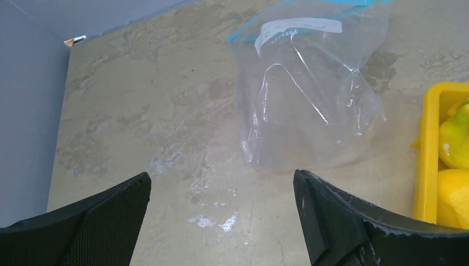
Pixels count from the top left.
Which way the yellow tray seen at 447,93 moves to reach the white label seen at 274,27, left or right in the image: left.
In image terms, the vertical direction the white label seen at 274,27 must move to reach the yellow tray seen at 447,93 is down.
